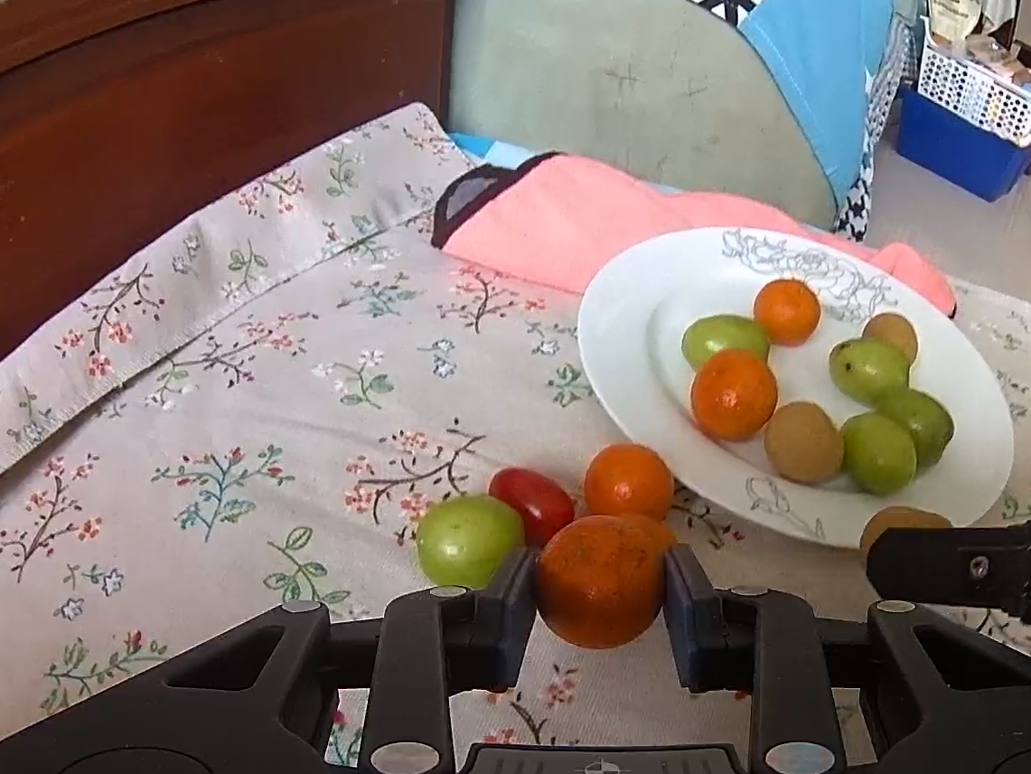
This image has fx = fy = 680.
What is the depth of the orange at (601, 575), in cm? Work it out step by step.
Real span ≈ 3.0 cm
Opposite edges: (583, 647), (617, 514)
Span in pixels = sqrt((617 - 583)^2 + (647 - 514)^2) = 137 px
Distance = focal length * real span / span in pixels = 680 * 3.0 / 137 = 14.9 cm
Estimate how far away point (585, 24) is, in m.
0.434
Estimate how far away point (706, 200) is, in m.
0.384
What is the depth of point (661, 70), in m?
0.435
